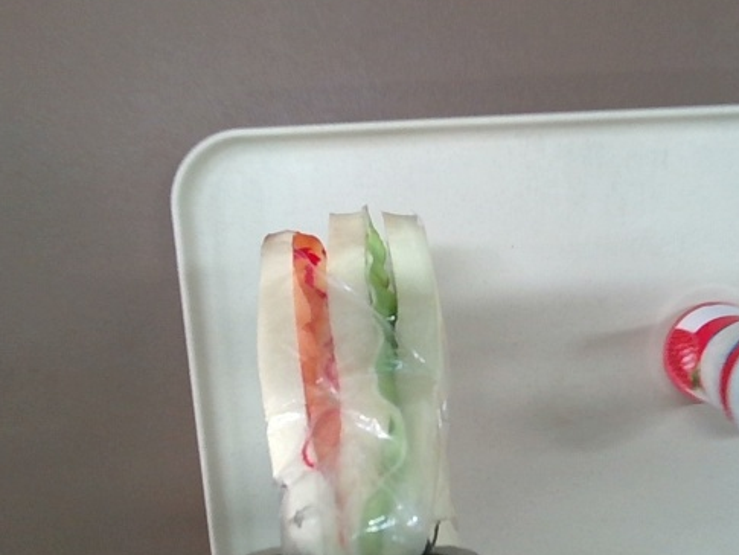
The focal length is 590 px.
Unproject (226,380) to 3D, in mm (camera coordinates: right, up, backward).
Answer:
(-70, -51, -293)

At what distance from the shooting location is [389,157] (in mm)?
281

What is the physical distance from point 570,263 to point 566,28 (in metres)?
0.110

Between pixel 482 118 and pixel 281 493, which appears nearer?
pixel 281 493

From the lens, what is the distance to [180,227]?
280 mm

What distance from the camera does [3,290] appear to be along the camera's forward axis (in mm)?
298

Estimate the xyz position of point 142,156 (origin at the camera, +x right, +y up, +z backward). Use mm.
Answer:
(-107, 57, -289)

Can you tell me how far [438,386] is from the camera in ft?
0.430

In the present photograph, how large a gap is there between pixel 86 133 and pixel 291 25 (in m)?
0.109

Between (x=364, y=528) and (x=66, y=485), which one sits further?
(x=66, y=485)

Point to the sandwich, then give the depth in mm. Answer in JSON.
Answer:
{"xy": [349, 384], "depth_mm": 124}

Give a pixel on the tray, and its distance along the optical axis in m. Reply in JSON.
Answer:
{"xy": [555, 234], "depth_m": 0.282}

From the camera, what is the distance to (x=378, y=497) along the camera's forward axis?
0.369 ft

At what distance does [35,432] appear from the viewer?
30.4 cm

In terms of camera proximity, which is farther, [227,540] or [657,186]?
[227,540]

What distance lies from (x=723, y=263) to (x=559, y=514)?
152 millimetres

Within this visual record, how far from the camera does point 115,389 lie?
0.300 metres

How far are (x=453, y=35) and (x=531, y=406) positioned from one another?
182 mm

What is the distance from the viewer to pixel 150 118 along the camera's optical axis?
287 mm
